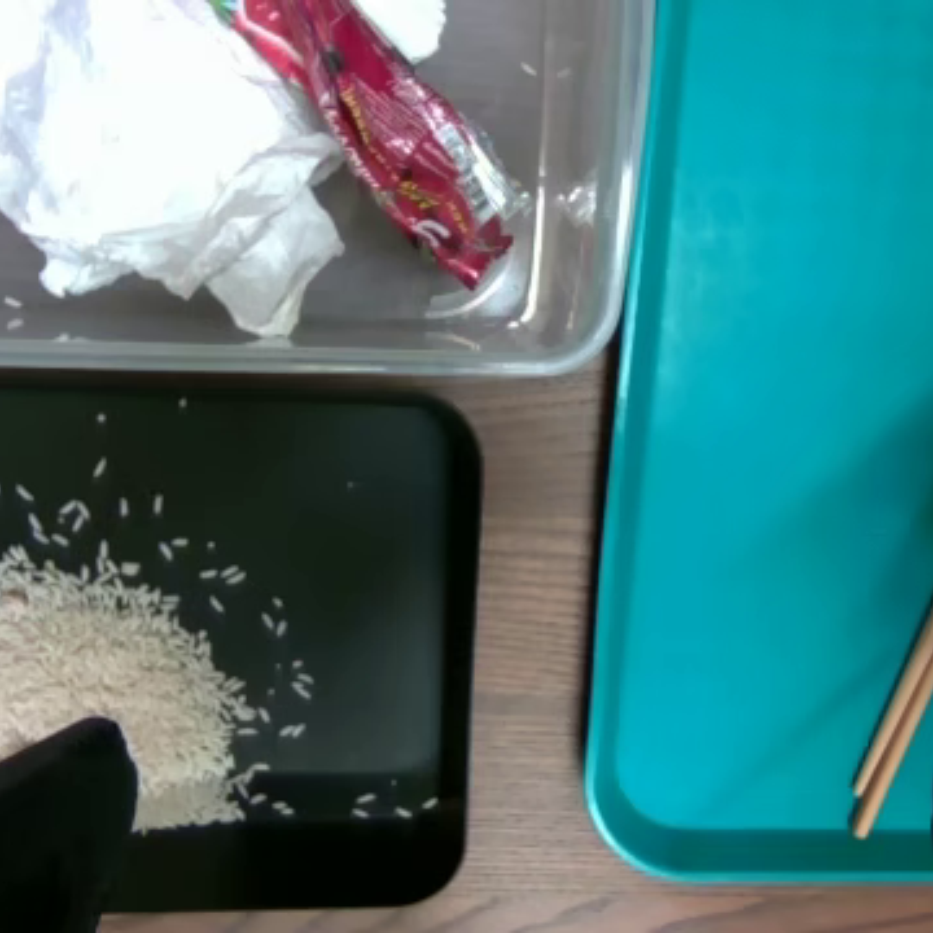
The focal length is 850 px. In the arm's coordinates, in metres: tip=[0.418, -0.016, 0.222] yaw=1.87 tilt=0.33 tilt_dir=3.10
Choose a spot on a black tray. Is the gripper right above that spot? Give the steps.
Black tray: pixel (320, 480)
Where the gripper would land: (466, 473)
Gap right in the picture ~ -0.054 m
Gap up in the picture ~ -0.002 m
Picture right, in the arm's axes = (cos(yaw), sin(yaw)) = (cos(1.87), sin(1.87)) = (-0.295, 0.956)
Picture up, in the arm's axes = (-sin(yaw), cos(yaw)) = (-0.956, -0.295)
Move = gap right * picture right + gap up * picture up = -0.054 * (-0.295, 0.956) + (-0.002) * (-0.956, -0.295) = (0.018, -0.051) m
Goal = tip + move = (0.418, -0.016) + (0.018, -0.051) = (0.436, -0.067) m
Distance to move = sqrt(0.018**2 + (-0.051)**2) = 0.054 m
Lined up (within 0.02 m)? 0.054 >= 0.02, so no
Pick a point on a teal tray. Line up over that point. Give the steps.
Teal tray: pixel (908, 146)
Where the gripper would land: (466, 473)
Gap right in the picture ~ 0.164 m
Gap up in the picture ~ 0.124 m
Picture right, in the arm's axes = (cos(yaw), sin(yaw)) = (cos(1.87), sin(1.87)) = (-0.295, 0.956)
Picture up, in the arm's axes = (-sin(yaw), cos(yaw)) = (-0.956, -0.295)
Move = gap right * picture right + gap up * picture up = 0.164 * (-0.295, 0.956) + 0.124 * (-0.956, -0.295) = (-0.167, 0.120) m
Goal = tip + move = (0.418, -0.016) + (-0.167, 0.120) = (0.251, 0.104) m
Distance to move = sqrt((-0.167)**2 + 0.120**2) = 0.206 m
Lined up before the move (within 0.02 m)? 0.206 >= 0.02, so no
